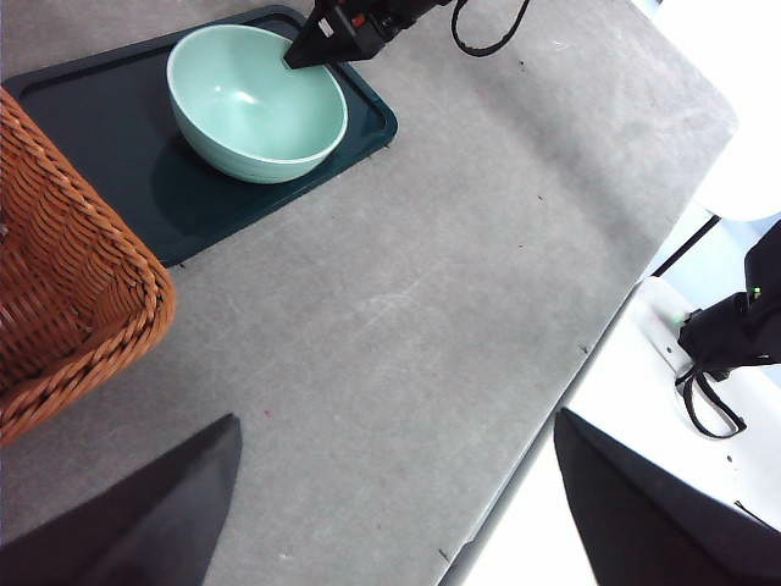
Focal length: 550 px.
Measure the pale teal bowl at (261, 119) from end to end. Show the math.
Real span ≈ 12.1 cm
Endpoints: (175, 46), (323, 158)
Span in pixels = √((323 − 175)² + (158 − 46)²) = 186 px
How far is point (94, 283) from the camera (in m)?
0.300
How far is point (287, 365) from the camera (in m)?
0.361
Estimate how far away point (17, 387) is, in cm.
27.9
